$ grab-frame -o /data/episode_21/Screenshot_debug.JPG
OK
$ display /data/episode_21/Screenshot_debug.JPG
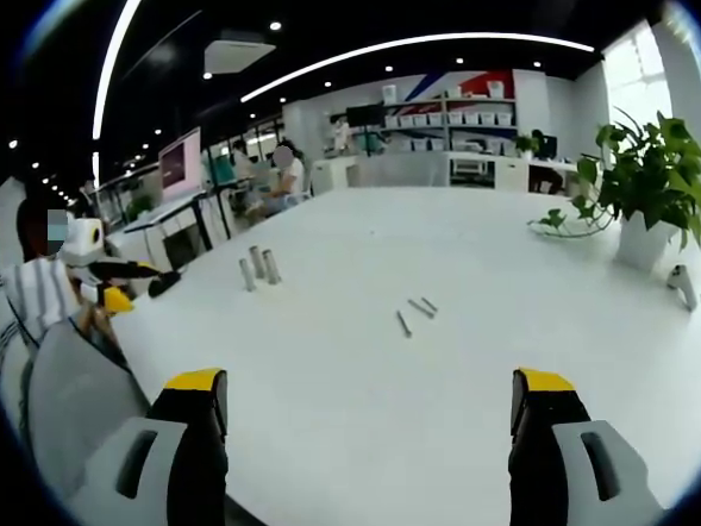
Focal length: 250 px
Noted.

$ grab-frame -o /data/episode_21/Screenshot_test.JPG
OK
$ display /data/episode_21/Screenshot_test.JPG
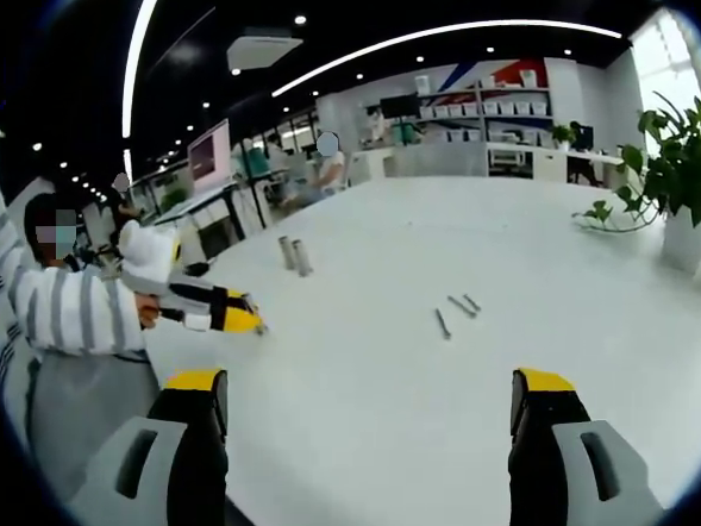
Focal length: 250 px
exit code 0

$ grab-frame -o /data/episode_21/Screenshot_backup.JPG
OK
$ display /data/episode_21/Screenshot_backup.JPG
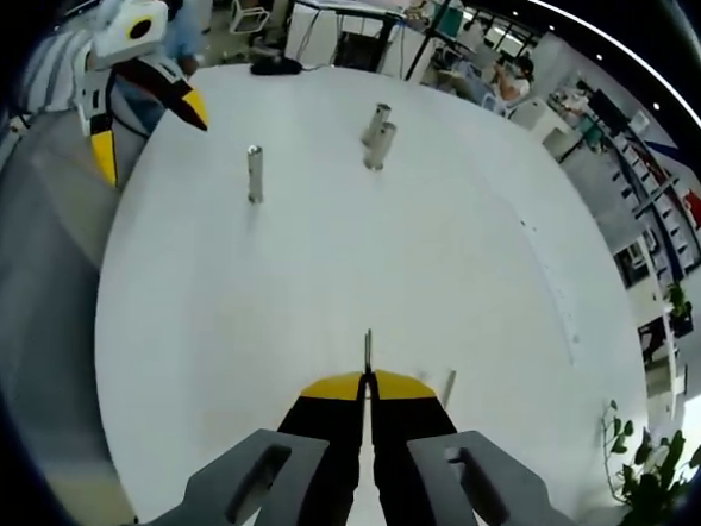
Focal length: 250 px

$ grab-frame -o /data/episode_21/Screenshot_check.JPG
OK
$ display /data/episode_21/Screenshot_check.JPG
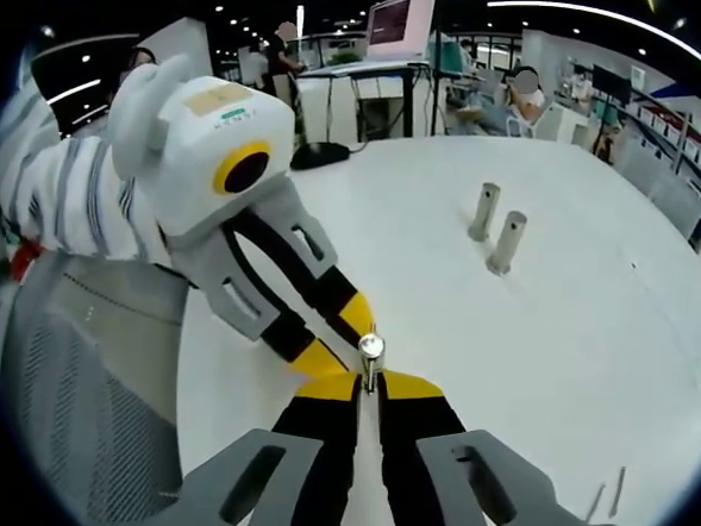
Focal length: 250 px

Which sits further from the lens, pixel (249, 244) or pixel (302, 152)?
pixel (302, 152)
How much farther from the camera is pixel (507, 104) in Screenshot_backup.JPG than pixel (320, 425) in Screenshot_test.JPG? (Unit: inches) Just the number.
54.2
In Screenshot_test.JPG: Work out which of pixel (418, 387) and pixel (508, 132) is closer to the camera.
pixel (418, 387)
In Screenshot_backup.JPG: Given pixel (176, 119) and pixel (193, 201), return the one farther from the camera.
pixel (176, 119)
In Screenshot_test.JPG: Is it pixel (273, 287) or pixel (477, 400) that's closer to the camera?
pixel (477, 400)
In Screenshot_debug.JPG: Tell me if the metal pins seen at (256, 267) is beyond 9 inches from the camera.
yes
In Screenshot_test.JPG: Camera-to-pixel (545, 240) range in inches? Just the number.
14.7
